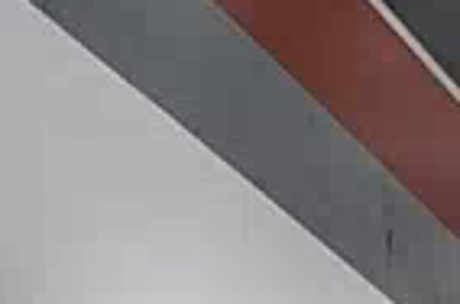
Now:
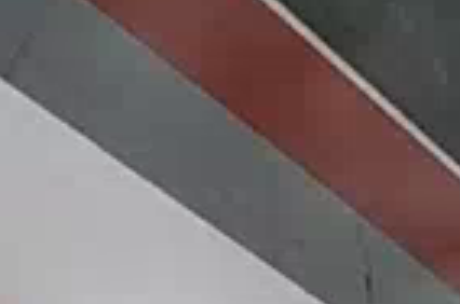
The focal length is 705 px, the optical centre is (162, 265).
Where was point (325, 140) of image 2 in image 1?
[361, 91]
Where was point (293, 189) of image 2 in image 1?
[324, 139]
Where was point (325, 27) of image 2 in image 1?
out of view
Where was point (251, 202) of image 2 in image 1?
[281, 149]
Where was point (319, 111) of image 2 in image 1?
[357, 60]
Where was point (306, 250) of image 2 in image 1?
[331, 202]
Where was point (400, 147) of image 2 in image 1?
[435, 102]
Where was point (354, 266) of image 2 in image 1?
[377, 221]
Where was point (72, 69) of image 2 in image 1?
[116, 1]
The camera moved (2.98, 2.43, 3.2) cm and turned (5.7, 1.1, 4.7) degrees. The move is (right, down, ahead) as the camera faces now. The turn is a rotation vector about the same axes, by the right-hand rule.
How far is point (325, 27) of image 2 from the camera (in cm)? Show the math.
In image 1: out of view, so can't triangulate
Estimated depth ≈ 305.1 cm
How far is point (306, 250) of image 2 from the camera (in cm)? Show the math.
In image 1: (331, 202)
Lens distortion: small
Corrected for the turn = (331, 202) rotated by (-5.7, -1.1, -4.7) degrees = (313, 259)
Parallax in y = 259 - 250 = 9 px, too small to triangulate
Estimated depth ≈ 204.3 cm
